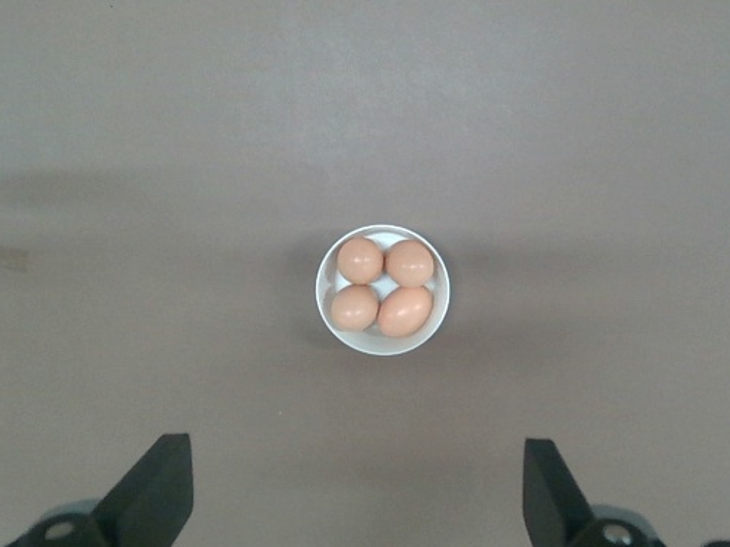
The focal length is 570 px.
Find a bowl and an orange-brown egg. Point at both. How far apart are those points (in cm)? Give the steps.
Bowl: pixel (369, 340), depth ≈ 51.6 cm
Orange-brown egg: pixel (356, 303), depth ≈ 49.7 cm
Difference in the image plane ≈ 3.7 cm
Depth difference = 51.6 - 49.7 = 1.9 cm
Straight-line distance = sqrt(difference in the image plane^2 + depth difference^2) = sqrt(3.7^2 + 1.9^2) = 4.2 cm
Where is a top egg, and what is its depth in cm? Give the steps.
Pixel: (411, 266)
Opposite edges: (386, 263), (433, 263)
Size in the image = 433 - 386 = 47 px
Actual size ≈ 4.2 cm
Distance = focal length * actual size / size in the image = 570 * 4.2 / 47 = 50.9 cm
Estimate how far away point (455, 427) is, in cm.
57.1
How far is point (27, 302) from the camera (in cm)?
55.8
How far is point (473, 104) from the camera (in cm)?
52.2
